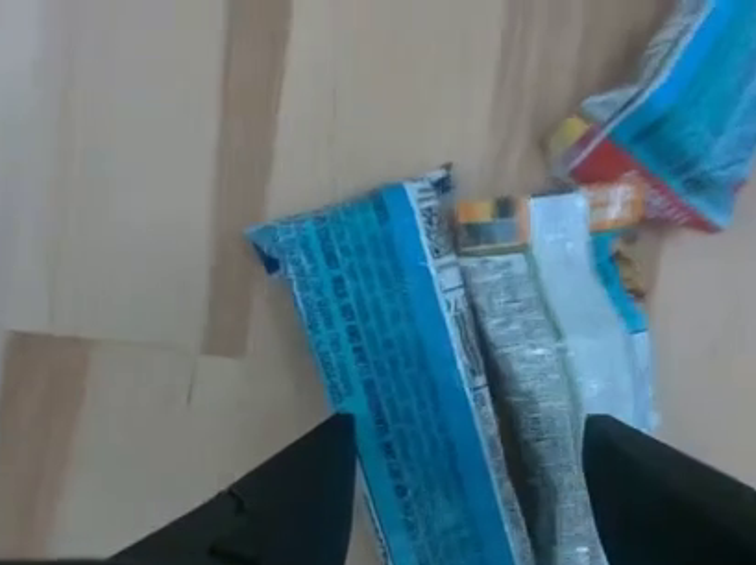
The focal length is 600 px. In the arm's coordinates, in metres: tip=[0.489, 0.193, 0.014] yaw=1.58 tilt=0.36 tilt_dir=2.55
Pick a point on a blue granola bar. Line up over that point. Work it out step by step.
Blue granola bar: pixel (422, 434)
Going straight down, the gripper lands at: (470, 435)
Error right in the image ≈ -0.009 m
Error up in the image ≈ 0.000 m
Image right, in the arm's axes = (cos(yaw), sin(yaw)) = (cos(1.58), sin(1.58)) = (-0.009, 1.000)
Image up, in the arm's axes = (-sin(yaw), cos(yaw)) = (-1.000, -0.009)
Move = error right × image right + error up × image up = -0.009 × (-0.009, 1.000) + 0.000 × (-1.000, -0.009) = (0.000, -0.009) m
New position = tip + move = (0.489, 0.193) + (0.000, -0.009) = (0.489, 0.184) m
Length of the move = √(0.000² + (-0.009)²) = 0.009 m
Lined up before the move (within 0.02 m)? 0.009 < 0.02, so yes
